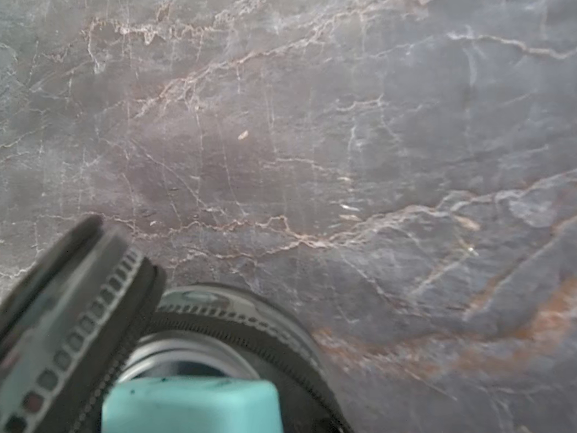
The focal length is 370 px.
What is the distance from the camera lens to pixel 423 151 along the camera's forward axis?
12.8 cm

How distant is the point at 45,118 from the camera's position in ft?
0.480

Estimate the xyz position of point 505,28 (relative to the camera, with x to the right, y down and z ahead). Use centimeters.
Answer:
(6.3, -5.3, 13.7)

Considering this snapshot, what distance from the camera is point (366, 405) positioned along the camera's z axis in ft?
0.353

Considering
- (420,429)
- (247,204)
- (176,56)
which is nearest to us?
(420,429)

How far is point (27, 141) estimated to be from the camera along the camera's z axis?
14.4 cm

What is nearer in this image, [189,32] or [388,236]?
[388,236]

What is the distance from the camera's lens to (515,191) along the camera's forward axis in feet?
0.401

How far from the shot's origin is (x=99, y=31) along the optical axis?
0.156 m

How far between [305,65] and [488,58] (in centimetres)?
5.4

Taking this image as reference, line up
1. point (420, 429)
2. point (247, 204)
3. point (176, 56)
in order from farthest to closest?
point (176, 56)
point (247, 204)
point (420, 429)

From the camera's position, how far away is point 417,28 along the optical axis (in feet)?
0.460

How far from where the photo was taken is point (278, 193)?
128 mm

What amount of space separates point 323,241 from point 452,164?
0.139 ft

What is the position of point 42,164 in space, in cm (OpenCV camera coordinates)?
(-10.5, -2.1, 14.0)

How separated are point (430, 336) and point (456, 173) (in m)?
0.045

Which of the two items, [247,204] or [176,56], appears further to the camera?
[176,56]

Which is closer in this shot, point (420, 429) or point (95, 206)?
point (420, 429)

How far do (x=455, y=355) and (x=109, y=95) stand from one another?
14.9 cm

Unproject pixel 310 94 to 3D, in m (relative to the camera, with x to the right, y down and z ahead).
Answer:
(0.006, -0.039, 0.137)

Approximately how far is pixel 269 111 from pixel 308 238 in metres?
0.046

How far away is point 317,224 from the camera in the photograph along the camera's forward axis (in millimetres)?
123

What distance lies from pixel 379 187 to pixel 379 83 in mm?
34
